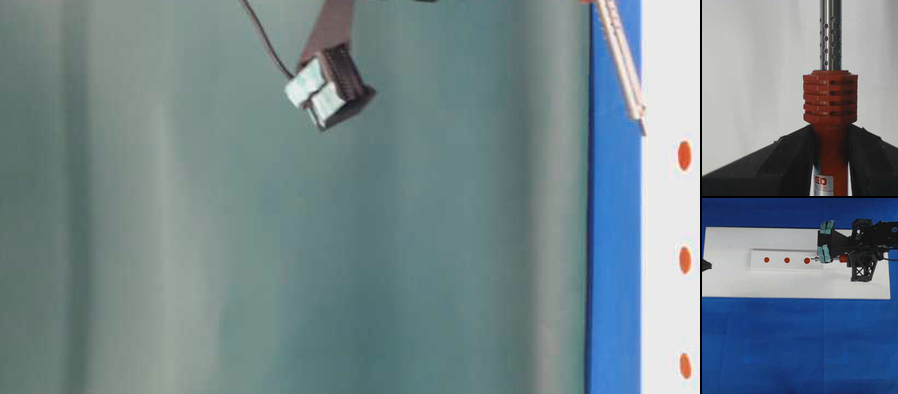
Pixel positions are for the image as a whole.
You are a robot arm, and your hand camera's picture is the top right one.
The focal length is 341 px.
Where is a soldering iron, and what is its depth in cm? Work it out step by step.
Location: (829, 146)
Edge pixels: (804, 111), (856, 111)
Span in the image = 856 - 804 = 52 px
Actual span ≈ 2.4 cm
Depth = focal length · actual span / span in the image = 341 · 2.4 / 52 = 15.7 cm
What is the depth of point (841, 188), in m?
0.153
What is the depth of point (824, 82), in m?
0.144
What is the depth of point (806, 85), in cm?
15.2
